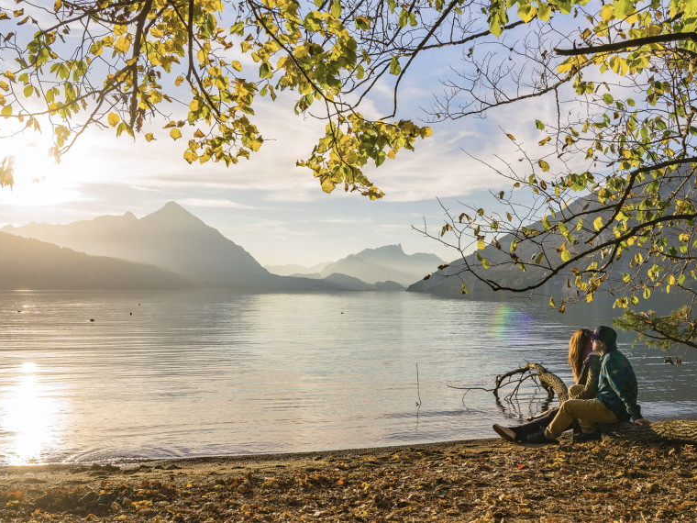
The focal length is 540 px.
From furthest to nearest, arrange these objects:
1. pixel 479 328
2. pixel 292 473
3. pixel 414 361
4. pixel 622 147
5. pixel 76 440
pixel 479 328 → pixel 414 361 → pixel 76 440 → pixel 292 473 → pixel 622 147

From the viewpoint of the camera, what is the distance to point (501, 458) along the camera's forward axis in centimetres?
1065

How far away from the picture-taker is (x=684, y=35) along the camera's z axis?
5.49 m

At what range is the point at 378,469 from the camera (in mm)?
11040

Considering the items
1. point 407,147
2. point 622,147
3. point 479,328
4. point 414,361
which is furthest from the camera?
point 479,328

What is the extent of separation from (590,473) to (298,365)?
3058 cm

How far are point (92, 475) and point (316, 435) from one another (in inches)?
311

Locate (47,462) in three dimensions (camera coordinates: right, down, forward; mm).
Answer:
(-8655, 5780, 15152)

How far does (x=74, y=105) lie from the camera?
693 cm

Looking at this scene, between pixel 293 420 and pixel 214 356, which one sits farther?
pixel 214 356

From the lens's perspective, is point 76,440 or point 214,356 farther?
point 214,356

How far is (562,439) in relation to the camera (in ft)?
37.7

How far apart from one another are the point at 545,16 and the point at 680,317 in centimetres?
1122

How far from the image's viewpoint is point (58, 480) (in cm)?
1160

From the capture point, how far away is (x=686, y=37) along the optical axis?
551 cm

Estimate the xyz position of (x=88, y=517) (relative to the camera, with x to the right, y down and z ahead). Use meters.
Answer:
(-3.61, 3.54, 7.34)

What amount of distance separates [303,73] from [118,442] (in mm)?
15804

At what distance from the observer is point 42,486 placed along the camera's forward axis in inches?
401

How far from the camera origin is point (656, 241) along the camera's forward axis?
963 centimetres

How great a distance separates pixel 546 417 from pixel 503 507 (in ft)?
19.5

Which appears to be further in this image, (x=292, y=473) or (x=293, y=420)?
(x=293, y=420)

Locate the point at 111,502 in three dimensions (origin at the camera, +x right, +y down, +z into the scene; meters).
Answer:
(-3.64, 3.69, 8.13)

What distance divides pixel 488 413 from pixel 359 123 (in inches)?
740
